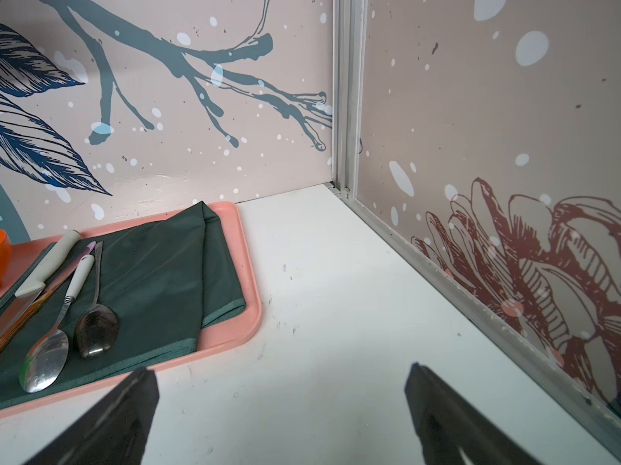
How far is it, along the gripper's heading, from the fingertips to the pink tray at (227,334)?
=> 11.7 cm.
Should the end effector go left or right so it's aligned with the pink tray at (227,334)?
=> Left.
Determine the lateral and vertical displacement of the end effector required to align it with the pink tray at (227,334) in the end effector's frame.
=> 5.1 cm left, 10.6 cm down.
